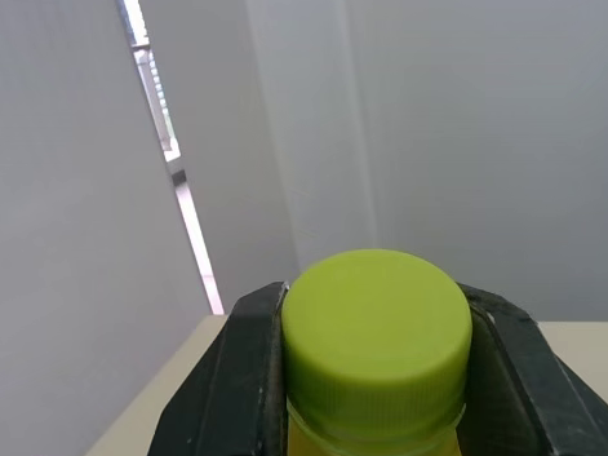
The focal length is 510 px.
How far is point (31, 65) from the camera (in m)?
0.597
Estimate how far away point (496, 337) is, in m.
0.074
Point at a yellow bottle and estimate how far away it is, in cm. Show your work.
Position in the image: (376, 322)
Endpoints: (290, 405), (463, 404)
Size in pixels = √((463 - 290)² + (405 - 404)²) = 173 px
Real size ≈ 2.7 cm
Distance = focal length · real size / size in pixels = 510 · 2.7 / 173 = 8.0 cm
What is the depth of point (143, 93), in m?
0.770
